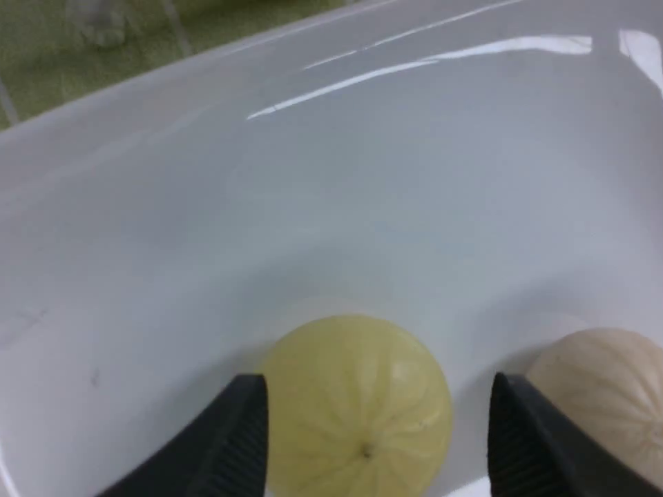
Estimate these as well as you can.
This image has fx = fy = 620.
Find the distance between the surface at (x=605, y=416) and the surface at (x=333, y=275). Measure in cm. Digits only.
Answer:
8.2
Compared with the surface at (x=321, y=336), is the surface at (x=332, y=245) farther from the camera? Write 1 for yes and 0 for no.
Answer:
1
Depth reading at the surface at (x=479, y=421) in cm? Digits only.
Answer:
19.0
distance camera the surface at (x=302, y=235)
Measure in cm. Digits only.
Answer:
17.6
